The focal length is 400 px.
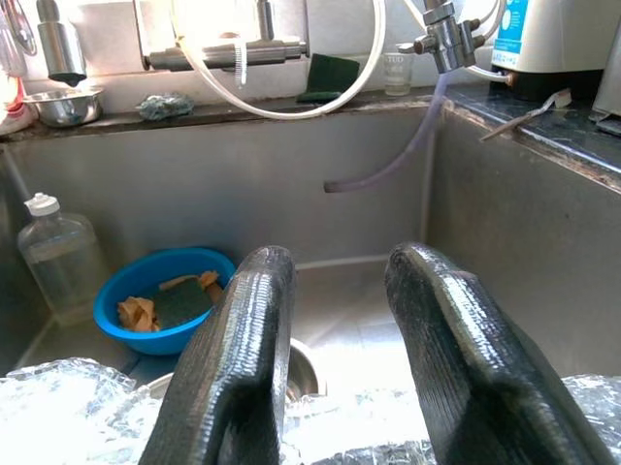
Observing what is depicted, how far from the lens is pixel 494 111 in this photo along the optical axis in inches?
15.11

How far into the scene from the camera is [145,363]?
420 mm

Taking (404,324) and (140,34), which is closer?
(404,324)

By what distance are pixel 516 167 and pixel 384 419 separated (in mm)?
294

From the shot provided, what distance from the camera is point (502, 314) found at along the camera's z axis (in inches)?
2.56

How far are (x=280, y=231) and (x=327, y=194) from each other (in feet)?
0.26

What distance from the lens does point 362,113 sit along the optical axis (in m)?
0.47

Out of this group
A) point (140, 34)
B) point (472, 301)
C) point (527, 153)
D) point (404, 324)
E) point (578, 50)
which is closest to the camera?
point (472, 301)

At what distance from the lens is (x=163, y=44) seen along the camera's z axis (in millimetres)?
433

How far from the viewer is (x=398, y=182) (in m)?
0.51

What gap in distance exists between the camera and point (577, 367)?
0.29 metres

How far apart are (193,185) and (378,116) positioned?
0.24m

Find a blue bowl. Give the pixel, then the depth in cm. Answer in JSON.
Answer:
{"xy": [147, 275], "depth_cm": 49.5}

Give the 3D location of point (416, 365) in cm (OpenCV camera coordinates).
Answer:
(2.3, 2.9, 8.4)

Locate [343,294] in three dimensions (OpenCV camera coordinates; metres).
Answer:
(0.038, 0.079, 0.498)

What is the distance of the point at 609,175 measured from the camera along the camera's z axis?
0.800ft

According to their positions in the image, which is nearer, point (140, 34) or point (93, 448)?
point (93, 448)

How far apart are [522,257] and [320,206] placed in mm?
253
